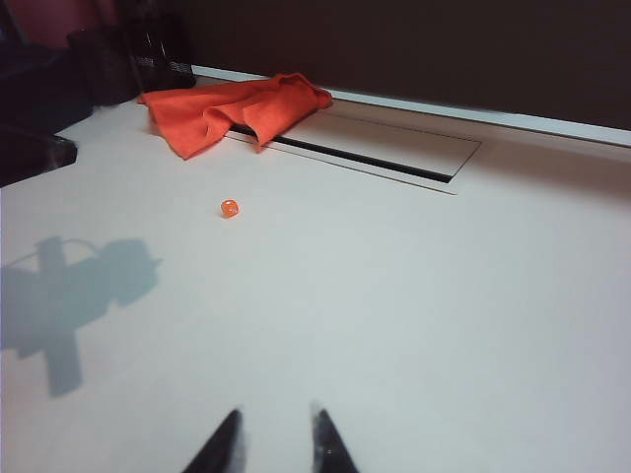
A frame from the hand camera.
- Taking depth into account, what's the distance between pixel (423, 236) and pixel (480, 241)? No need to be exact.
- 44 mm
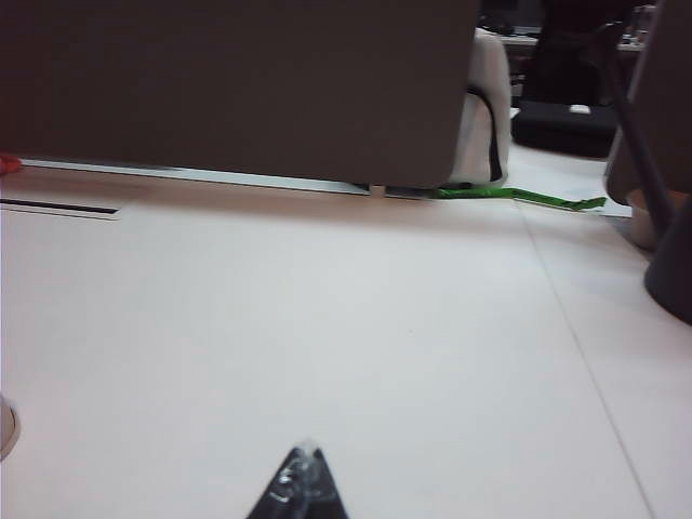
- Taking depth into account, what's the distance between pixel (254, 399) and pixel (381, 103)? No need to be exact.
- 421 mm
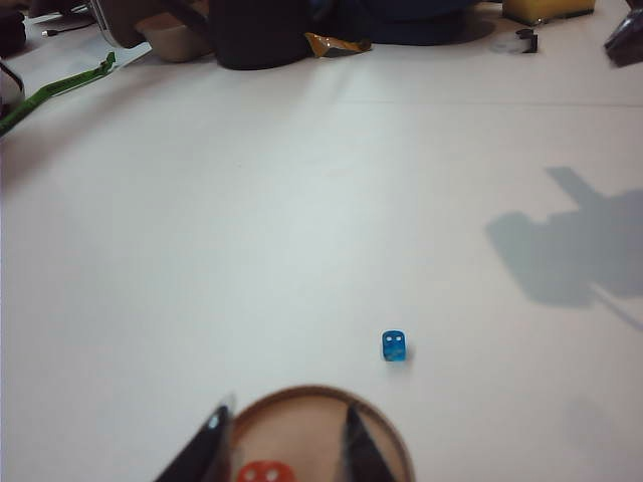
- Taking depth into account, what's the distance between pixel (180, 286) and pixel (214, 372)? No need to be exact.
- 78 mm
